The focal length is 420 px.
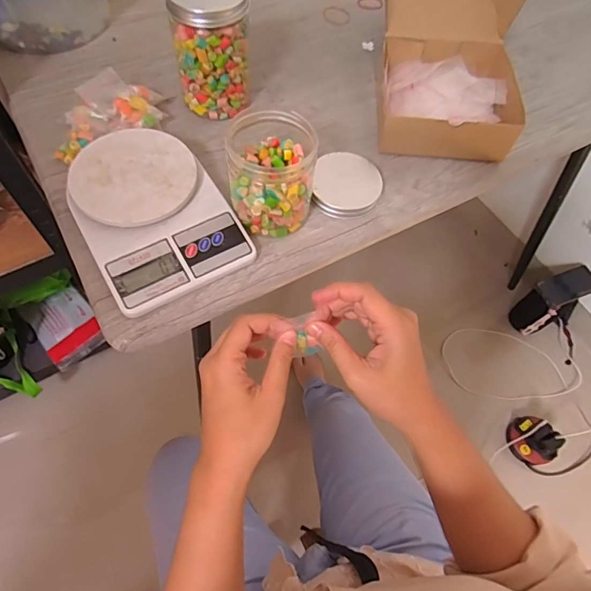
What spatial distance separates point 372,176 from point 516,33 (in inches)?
16.02

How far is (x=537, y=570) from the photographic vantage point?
0.974ft

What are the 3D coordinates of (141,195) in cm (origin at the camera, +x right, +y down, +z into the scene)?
(-16.2, -10.4, 44.9)

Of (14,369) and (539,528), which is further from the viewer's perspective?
(14,369)

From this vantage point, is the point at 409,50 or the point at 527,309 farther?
the point at 527,309

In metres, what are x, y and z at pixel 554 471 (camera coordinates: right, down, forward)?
(0.673, 0.459, 1.096)

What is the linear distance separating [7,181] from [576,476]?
1692mm

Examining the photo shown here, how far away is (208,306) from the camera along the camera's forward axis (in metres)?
0.432

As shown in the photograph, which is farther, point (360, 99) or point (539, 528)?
point (360, 99)

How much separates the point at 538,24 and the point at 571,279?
2.547ft

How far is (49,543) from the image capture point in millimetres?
1120

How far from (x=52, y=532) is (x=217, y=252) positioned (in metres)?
1.157

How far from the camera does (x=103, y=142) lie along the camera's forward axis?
0.481 m

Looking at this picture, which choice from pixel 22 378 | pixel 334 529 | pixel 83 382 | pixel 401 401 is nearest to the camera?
pixel 401 401

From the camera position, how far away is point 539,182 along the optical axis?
3.712ft

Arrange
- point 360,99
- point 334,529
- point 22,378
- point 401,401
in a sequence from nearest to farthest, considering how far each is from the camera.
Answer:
point 401,401, point 334,529, point 360,99, point 22,378

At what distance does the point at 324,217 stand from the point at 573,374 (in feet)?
3.674

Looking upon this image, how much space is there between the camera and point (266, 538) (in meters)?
0.568

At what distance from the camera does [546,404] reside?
1196mm

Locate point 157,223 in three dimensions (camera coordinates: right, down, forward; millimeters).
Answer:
(-146, -75, 448)

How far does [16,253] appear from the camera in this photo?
818 millimetres

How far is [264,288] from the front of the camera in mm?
450

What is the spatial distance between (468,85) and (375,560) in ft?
1.849
